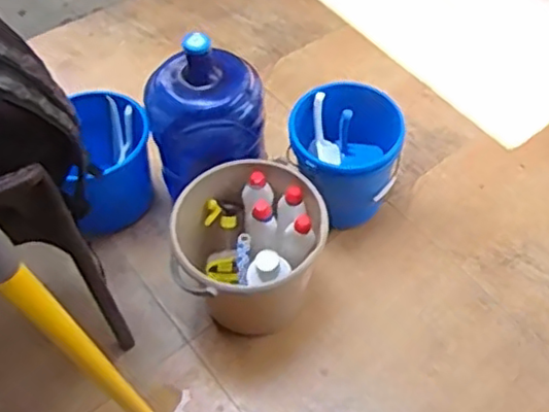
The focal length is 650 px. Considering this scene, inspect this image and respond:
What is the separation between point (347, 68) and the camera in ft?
6.494

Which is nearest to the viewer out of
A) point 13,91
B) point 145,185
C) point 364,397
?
point 13,91

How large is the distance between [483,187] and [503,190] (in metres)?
0.053

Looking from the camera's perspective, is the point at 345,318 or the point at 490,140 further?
the point at 490,140

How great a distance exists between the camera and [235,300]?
4.965 feet

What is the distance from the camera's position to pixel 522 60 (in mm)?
2032

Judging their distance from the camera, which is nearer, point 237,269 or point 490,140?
point 237,269

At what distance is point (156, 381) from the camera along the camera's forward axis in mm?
1470

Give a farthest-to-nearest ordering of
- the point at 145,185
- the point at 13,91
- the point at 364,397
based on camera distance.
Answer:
the point at 145,185 → the point at 364,397 → the point at 13,91

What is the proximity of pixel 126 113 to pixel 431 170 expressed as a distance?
79.9 cm

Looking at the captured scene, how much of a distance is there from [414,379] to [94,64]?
1.297m

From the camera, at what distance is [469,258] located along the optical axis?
1.552m

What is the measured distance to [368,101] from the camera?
1497 millimetres

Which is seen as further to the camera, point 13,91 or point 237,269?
point 237,269

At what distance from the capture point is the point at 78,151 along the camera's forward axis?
1.134 meters

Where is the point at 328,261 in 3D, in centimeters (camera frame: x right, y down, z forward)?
(13.3, 12.7, 155.0)

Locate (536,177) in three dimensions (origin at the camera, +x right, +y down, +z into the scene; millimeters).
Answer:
(716, -77, 1701)

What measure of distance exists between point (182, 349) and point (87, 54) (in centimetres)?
101.1

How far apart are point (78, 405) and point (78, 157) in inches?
22.68

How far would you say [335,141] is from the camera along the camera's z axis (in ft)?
5.044

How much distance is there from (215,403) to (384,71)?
1094mm

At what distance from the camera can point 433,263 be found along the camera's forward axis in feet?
4.950

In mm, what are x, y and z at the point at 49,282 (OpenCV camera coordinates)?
(-485, 163, 1518)
